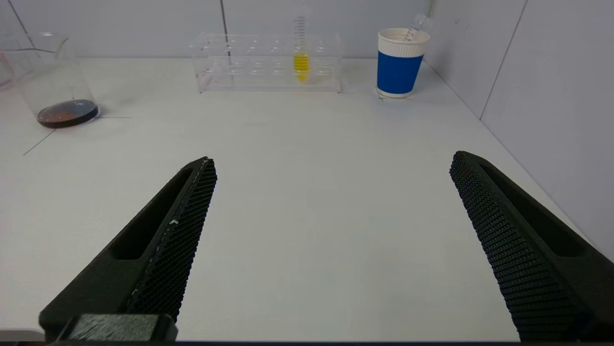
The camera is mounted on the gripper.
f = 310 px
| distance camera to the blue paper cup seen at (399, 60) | 461 millimetres |
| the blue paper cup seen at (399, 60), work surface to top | 88 millimetres |
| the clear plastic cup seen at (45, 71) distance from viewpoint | 379 millimetres |
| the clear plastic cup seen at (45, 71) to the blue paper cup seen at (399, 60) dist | 466 millimetres |
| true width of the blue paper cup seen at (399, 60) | 63 millimetres |
